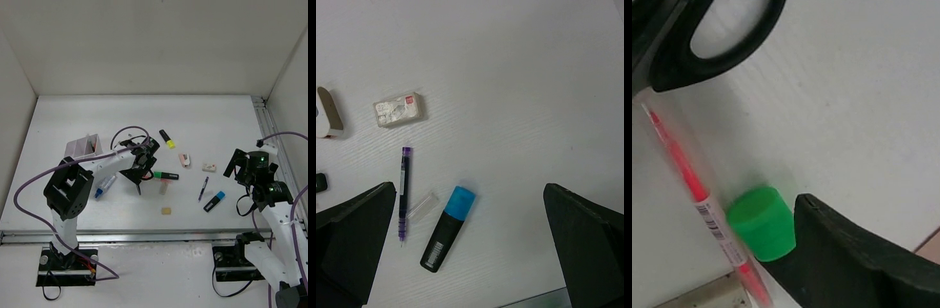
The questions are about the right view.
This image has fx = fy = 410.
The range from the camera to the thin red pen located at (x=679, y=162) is 15.8 centimetres.
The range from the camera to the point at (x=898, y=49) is 17.6 centimetres.
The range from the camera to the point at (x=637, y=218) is 16.8 centimetres.
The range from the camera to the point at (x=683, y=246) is 18.7 centimetres.
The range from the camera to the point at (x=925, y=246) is 25.8 centimetres.
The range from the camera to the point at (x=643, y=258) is 18.2 centimetres.
